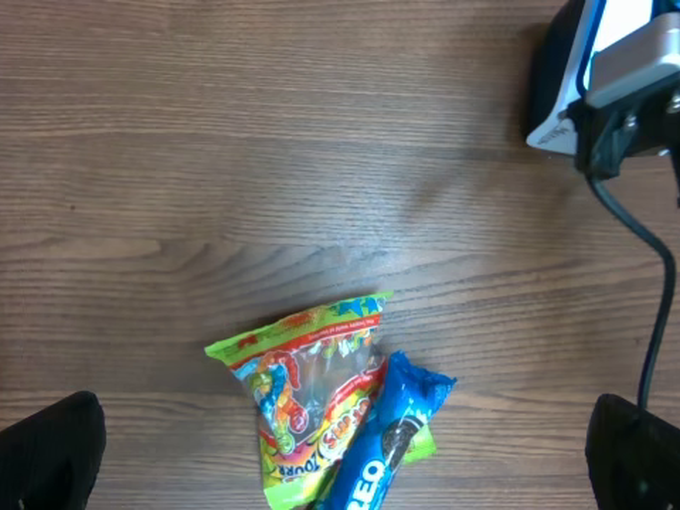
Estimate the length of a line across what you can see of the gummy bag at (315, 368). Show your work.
Actual span ≈ 11.2 cm
Endpoints: (296, 315), (345, 451)
Span in pixels = √((345 - 296)² + (451 - 315)²) = 145 px
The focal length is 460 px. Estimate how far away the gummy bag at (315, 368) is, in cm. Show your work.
Distance from the camera = focal length · actual span / span in pixels = 460 · 11.2 / 145 = 35.5 cm
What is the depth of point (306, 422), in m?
0.333
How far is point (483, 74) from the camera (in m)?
0.409
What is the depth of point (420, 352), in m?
0.395
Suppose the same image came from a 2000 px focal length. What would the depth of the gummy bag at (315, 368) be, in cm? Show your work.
Distance from the camera = focal length · actual span / span in pixels = 2000 · 11.2 / 145 = 154.5 cm
